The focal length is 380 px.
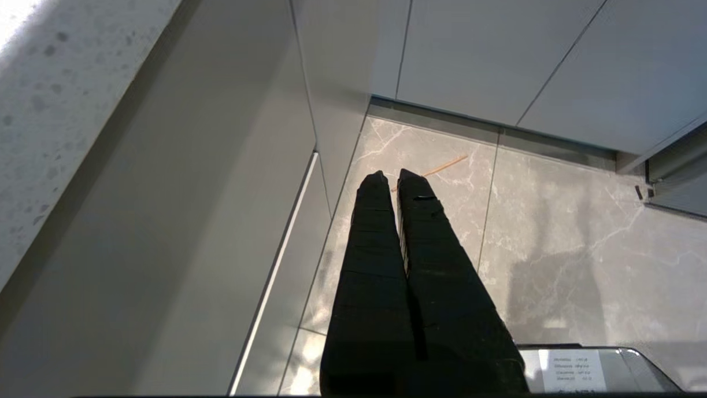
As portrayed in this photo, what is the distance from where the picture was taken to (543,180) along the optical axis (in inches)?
38.00

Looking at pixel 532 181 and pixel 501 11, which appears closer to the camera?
pixel 501 11

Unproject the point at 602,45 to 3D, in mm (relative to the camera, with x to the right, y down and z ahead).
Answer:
(444, -273, 665)

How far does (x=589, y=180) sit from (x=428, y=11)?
62.2cm

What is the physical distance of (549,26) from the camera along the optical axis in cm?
66.2

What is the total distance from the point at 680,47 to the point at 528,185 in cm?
41.2

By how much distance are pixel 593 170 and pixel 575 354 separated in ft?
1.828

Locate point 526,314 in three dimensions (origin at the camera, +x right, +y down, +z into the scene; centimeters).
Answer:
(39.6, 26.6, 85.6)

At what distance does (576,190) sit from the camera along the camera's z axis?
0.957 metres

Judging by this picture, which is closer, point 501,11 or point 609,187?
point 501,11

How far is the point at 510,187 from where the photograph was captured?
957 mm

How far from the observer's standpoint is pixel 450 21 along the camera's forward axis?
70.8cm

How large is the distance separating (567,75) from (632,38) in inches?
4.80

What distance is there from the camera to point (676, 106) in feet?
2.430

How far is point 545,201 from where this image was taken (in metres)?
0.947

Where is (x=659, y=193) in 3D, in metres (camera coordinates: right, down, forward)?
(0.742, -0.013, 0.899)

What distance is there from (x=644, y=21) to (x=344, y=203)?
66.7 cm

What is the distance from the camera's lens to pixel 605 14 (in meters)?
0.614

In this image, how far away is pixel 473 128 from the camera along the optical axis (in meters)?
1.012

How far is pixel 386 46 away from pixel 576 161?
1.947 feet
